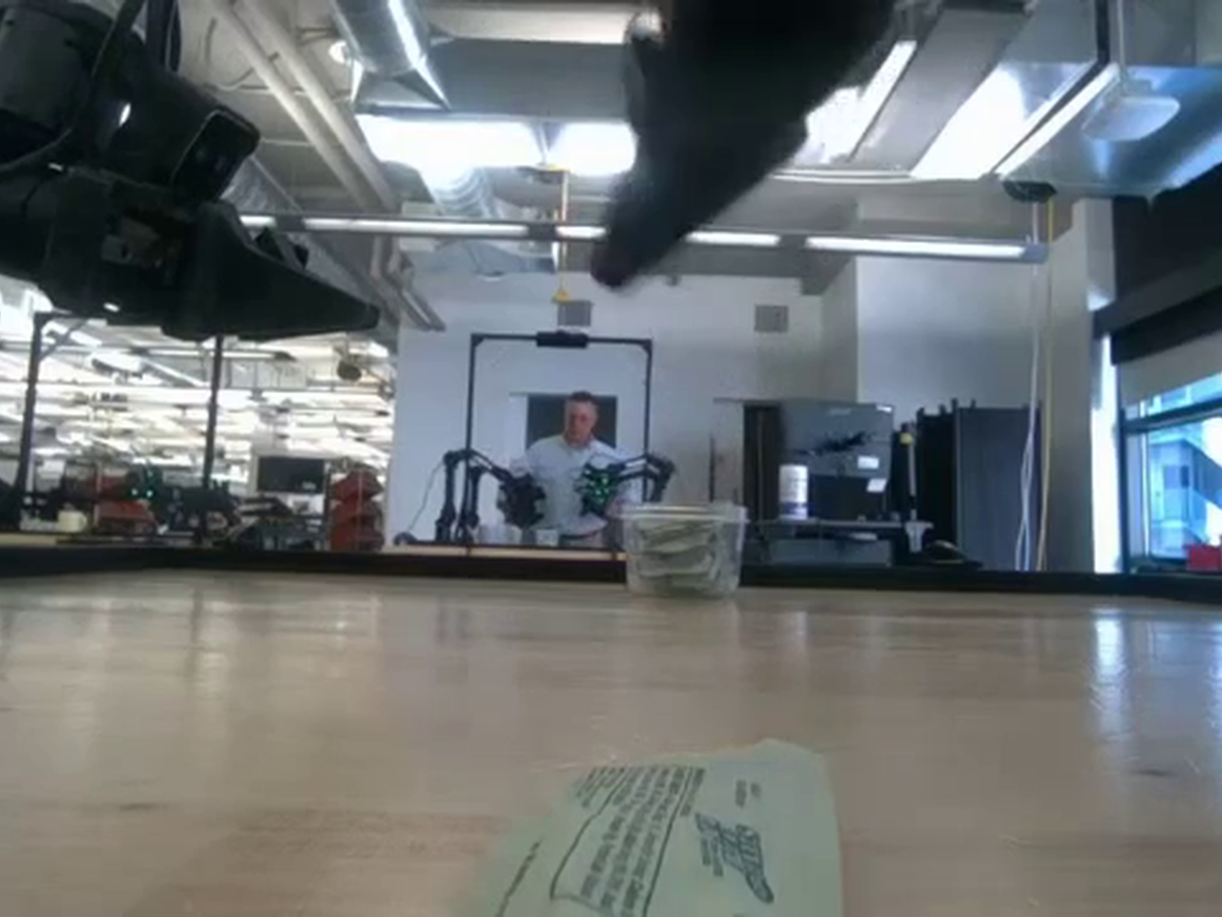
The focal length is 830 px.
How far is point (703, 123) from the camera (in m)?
0.196
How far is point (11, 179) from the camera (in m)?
0.379
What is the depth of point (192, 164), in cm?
39.1
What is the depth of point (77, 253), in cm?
31.1
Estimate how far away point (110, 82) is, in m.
0.409
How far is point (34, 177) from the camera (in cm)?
38.2
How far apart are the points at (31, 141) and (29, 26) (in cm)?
5.1
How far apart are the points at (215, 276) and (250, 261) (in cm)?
1.7
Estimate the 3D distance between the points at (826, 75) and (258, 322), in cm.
28.9
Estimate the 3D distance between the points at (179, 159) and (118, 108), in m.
0.076
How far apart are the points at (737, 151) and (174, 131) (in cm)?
30.1
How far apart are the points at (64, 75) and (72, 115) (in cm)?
1.8
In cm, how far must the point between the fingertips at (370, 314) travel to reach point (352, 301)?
1.4
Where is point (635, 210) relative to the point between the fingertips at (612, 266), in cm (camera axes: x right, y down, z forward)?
0.6, -1.0, -1.6
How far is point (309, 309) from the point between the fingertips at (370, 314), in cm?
2.9
